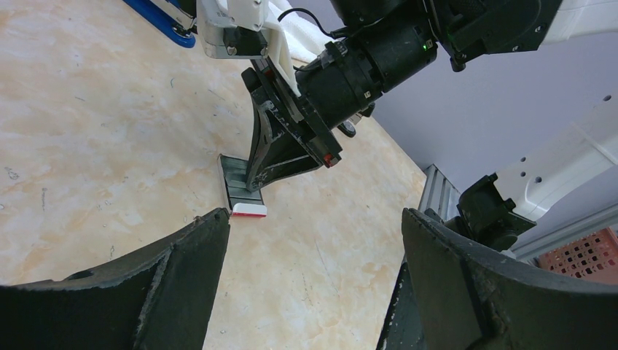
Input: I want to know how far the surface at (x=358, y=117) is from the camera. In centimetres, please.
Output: It's about 57.3 centimetres away.
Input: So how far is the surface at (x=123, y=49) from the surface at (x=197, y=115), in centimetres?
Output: Around 10.5 centimetres, point to point.
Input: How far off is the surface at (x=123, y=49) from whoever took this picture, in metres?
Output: 0.339 metres or so.
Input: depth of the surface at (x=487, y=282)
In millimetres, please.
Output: 76 millimetres from the camera.
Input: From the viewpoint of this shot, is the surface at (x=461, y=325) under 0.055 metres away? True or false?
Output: False
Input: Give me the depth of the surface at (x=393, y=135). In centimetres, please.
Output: Roughly 78.7 centimetres from the viewpoint.
